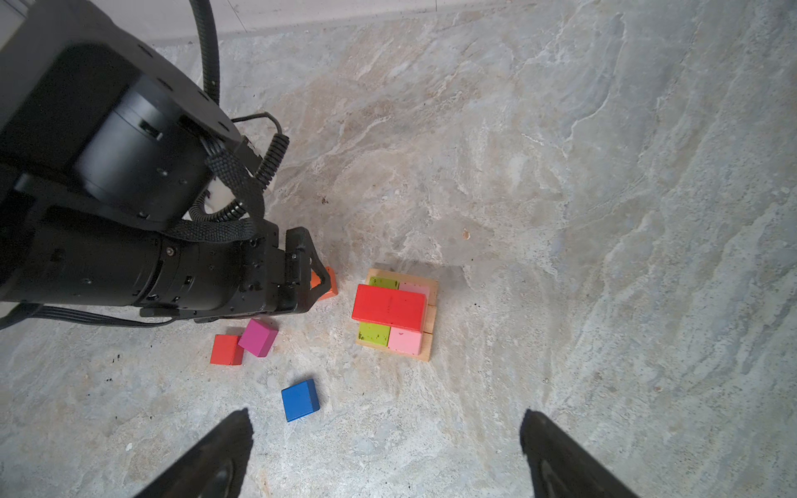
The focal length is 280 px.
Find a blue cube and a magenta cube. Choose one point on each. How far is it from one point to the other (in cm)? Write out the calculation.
Blue cube: at (300, 398), depth ≈ 28.0 cm
Magenta cube: at (258, 336), depth ≈ 30.6 cm
Difference across the image ≈ 7.5 cm
Depth difference = 30.6 - 28.0 = 2.6 cm
Distance = √(difference across the image² + depth difference²) = √(7.5² + 2.6²) = 7.9 cm
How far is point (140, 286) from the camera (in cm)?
15.5
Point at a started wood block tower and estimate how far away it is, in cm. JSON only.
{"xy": [394, 312], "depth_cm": 23.6}
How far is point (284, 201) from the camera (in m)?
0.364
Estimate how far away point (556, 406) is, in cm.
24.5
